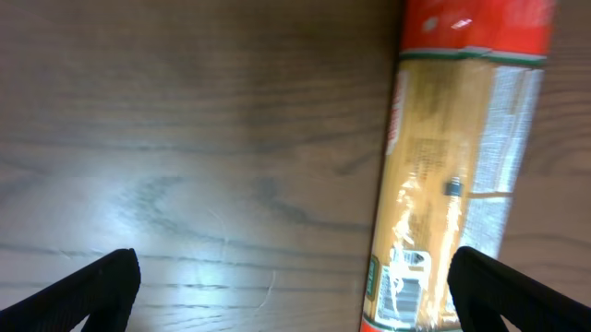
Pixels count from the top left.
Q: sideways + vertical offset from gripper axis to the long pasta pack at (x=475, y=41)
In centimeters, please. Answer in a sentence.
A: The gripper should go 9.8 centimeters right and 6.5 centimeters up.
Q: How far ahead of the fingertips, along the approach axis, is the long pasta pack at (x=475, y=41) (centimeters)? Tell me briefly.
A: Looks like 10.2 centimeters.
